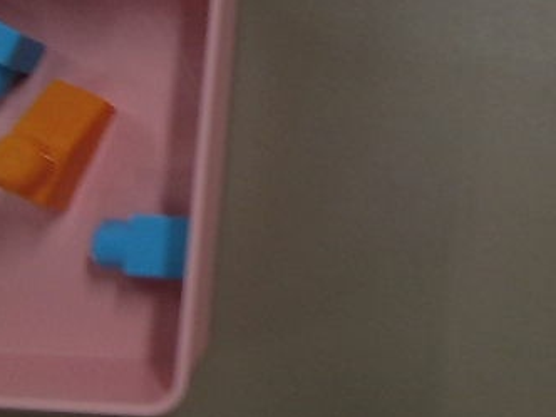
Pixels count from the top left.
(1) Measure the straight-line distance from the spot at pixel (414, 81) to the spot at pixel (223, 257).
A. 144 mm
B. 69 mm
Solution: A.
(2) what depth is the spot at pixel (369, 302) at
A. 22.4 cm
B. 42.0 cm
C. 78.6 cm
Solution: B.
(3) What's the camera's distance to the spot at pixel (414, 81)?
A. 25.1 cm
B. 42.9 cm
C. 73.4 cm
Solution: B.
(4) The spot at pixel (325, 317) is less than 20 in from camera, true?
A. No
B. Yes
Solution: B.
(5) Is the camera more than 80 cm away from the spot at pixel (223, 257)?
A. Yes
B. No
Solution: B.
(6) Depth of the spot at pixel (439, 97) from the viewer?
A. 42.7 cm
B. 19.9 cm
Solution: A.
